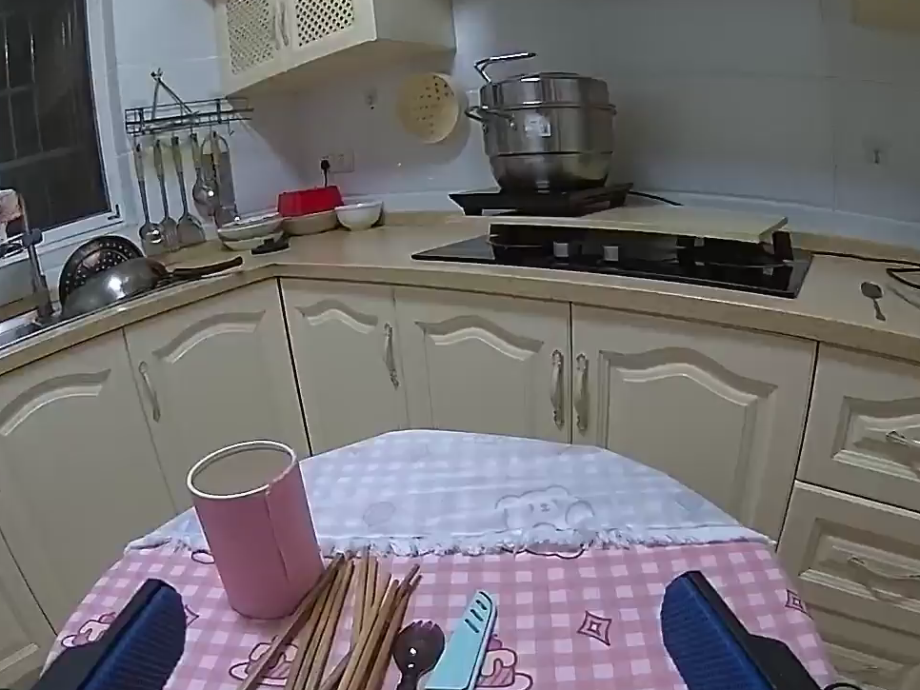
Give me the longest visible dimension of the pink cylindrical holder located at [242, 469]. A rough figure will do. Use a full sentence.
The estimate for the length of the pink cylindrical holder located at [242, 469] is 5 in.

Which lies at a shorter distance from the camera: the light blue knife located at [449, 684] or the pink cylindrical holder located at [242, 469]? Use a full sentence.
In this photo, of the light blue knife located at [449, 684] and the pink cylindrical holder located at [242, 469], the one closer to the camera is the light blue knife.

